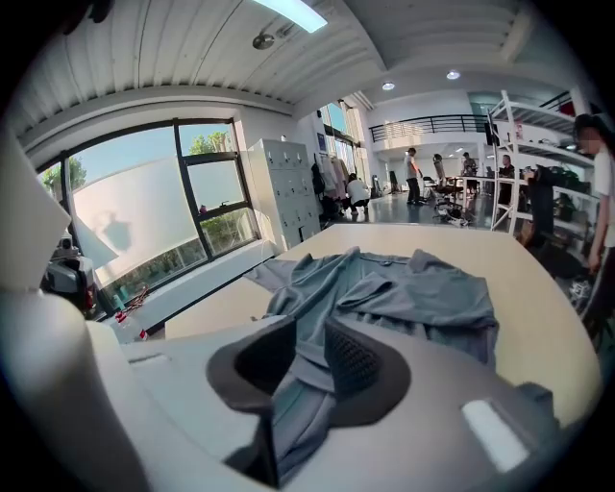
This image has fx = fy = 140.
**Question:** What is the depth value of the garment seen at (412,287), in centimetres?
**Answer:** 26.7 centimetres

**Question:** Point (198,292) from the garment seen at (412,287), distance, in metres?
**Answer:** 2.215 metres

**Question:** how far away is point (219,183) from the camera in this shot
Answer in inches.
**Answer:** 76.1 inches

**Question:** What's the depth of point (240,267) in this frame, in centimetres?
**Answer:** 206.9 centimetres

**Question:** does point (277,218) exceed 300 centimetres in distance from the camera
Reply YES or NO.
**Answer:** NO

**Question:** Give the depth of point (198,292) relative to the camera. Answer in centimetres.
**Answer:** 160.4 centimetres

